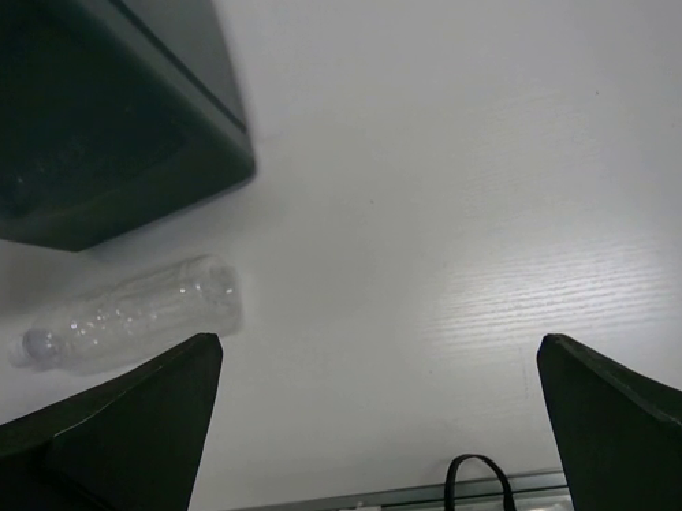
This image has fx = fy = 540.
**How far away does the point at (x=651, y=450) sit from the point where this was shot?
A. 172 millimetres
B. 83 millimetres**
B

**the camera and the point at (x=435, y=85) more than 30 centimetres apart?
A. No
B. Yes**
B

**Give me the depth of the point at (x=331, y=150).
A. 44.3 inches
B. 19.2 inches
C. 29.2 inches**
B

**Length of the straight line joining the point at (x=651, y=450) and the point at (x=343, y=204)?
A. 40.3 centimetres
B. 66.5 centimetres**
A

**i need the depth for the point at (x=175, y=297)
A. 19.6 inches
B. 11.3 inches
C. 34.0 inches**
A

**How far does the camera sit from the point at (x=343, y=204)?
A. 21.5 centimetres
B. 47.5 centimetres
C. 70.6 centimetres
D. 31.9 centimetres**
B

